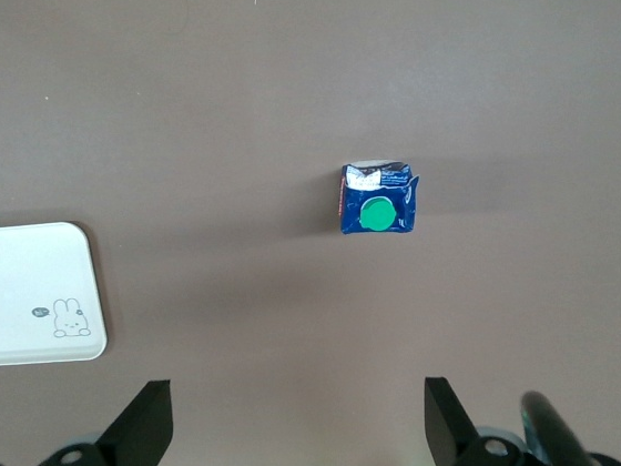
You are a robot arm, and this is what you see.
1. How far is the spot at pixel [401, 269] from where the picture was taken? Use a full sentence.
The distance between the camera and the spot at pixel [401, 269] comes out to 621 mm.
2. Depth-wise, the spot at pixel [37, 444] or the spot at pixel [224, 200]: which comes first? Use a full sentence.
Between the spot at pixel [37, 444] and the spot at pixel [224, 200], the one more in the foreground is the spot at pixel [224, 200].
3. From the camera, how far is the spot at pixel [382, 453]? Use a full sentence.
Seen from the camera, the spot at pixel [382, 453] lies at a depth of 685 mm.
4. How far from the camera would you say the spot at pixel [308, 95] is? Use a full sentence.
The depth at the spot at pixel [308, 95] is 584 mm.
5. the depth at the spot at pixel [304, 301]? Use a full sentence.
The spot at pixel [304, 301] is at a depth of 643 mm.
6. What's the straight distance from the spot at pixel [401, 269] over to the spot at pixel [304, 301]? Use a full sentence.
Measured in 3D, the distance from the spot at pixel [401, 269] to the spot at pixel [304, 301] is 152 mm.
7. At what distance from the camera does the spot at pixel [419, 150] appear? Use a full sentence.
From the lens, the spot at pixel [419, 150] is about 586 mm away.
